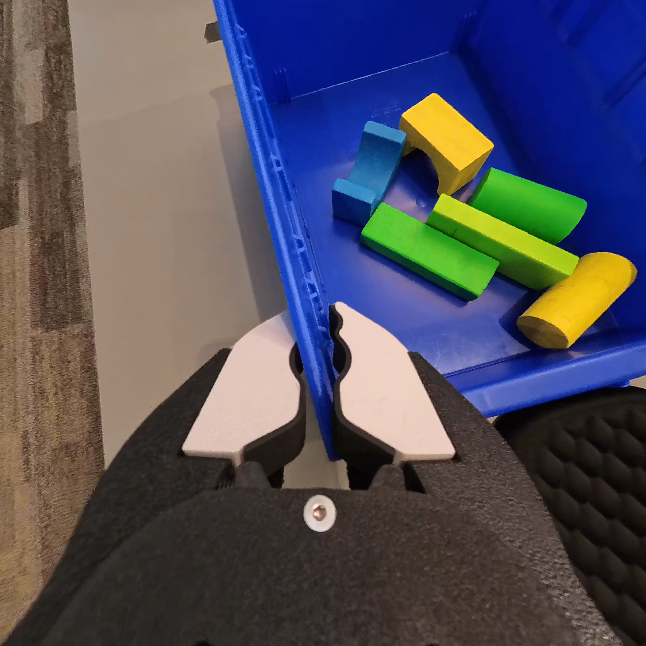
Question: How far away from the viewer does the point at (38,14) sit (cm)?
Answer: 137.0 centimetres

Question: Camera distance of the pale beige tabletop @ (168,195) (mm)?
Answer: 229 millimetres

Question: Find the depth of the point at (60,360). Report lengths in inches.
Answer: 38.7 inches

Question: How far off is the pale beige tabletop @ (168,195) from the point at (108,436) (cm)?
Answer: 19.3 centimetres

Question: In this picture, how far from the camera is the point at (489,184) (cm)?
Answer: 17.5 centimetres

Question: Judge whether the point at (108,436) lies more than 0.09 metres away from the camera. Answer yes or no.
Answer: yes

